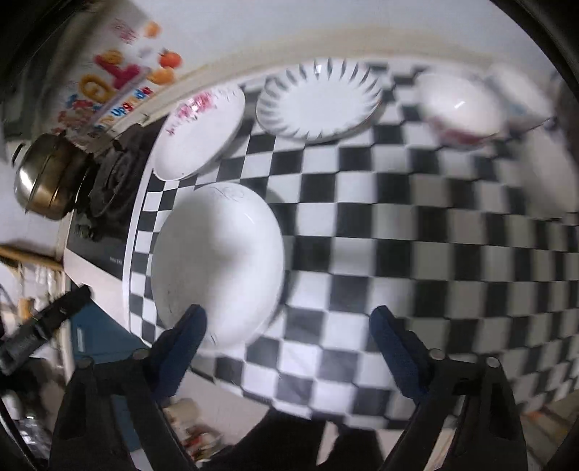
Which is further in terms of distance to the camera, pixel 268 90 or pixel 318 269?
pixel 268 90

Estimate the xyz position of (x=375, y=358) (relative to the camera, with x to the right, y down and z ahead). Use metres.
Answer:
(0.085, 0.110, 0.186)

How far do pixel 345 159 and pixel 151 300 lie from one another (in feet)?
1.132

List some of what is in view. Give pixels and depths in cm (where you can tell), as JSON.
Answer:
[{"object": "small bowls", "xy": [463, 109]}, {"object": "grey-rayed plate", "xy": [318, 100], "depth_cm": 26.4}]

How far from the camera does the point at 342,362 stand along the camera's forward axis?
19.6cm

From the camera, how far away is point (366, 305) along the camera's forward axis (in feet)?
0.657

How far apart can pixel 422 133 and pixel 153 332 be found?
0.469 metres

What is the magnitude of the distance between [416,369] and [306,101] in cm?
32.5

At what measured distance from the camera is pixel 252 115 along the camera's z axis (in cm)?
30.1

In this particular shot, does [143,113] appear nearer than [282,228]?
No

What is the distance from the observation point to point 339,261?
0.218 m

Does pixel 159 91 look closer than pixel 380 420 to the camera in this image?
No

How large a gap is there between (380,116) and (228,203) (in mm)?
220

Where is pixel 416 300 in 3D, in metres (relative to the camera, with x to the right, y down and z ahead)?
(0.122, 0.052, 0.184)

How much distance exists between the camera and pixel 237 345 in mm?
210

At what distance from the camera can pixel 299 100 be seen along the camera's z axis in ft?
0.905

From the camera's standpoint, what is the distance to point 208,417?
910mm

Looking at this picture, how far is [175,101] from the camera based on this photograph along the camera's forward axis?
1.349 ft
